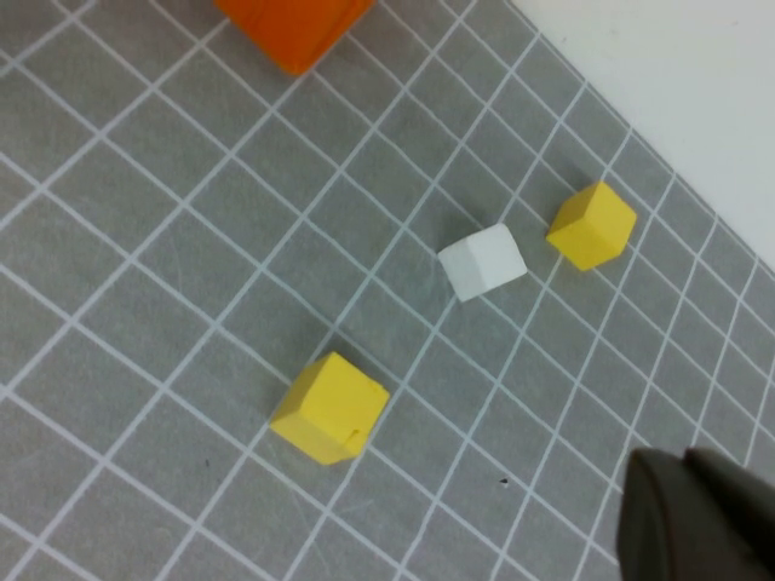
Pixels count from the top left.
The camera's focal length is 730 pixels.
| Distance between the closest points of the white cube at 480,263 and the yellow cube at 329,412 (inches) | 4 inches |
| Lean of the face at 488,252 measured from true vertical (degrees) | 89° |
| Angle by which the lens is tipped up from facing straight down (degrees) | 35° |
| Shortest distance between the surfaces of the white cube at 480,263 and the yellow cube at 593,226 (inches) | 2 inches |
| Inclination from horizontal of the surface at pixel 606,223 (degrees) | 1° |
